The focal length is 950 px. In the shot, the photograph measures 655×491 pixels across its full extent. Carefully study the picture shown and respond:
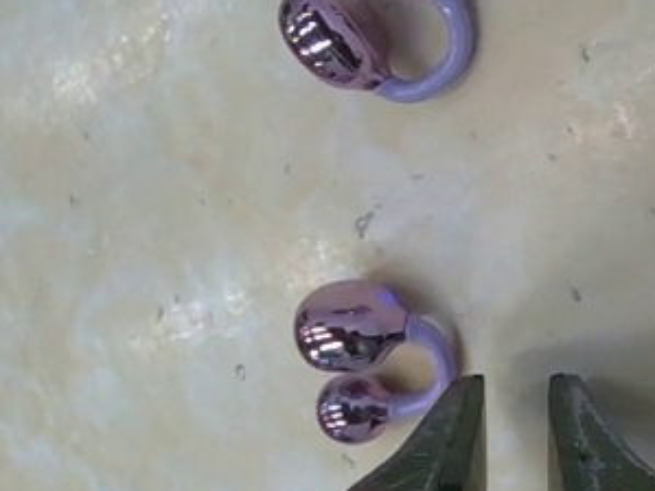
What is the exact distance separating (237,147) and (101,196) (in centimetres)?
4.1

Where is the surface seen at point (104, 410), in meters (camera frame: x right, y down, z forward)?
(-0.048, 0.037, 0.224)

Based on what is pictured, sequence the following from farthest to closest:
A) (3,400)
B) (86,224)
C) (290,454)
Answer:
(3,400)
(86,224)
(290,454)

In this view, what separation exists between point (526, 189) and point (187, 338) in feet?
0.282

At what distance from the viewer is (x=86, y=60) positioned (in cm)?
20.1

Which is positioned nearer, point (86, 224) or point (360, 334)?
point (360, 334)

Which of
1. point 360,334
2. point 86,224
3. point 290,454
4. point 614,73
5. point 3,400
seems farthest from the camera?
point 3,400

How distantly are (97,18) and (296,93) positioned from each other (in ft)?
0.165

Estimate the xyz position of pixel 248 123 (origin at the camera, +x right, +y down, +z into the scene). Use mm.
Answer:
(-13, -22, 177)

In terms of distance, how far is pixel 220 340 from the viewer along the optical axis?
0.195 metres

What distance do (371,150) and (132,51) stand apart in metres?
0.057

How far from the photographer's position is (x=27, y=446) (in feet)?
0.810

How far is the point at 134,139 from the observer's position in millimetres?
198

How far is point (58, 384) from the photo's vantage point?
233mm

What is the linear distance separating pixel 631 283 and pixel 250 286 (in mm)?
78

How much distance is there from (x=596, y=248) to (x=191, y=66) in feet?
0.279

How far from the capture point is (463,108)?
14.8 cm

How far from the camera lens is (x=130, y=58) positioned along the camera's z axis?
0.633ft

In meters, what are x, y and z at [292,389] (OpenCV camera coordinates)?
(-0.006, 0.027, 0.185)

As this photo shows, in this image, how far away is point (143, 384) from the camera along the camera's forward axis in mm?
213

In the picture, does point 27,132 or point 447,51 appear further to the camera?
point 27,132

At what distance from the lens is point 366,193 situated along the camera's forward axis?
0.164 meters
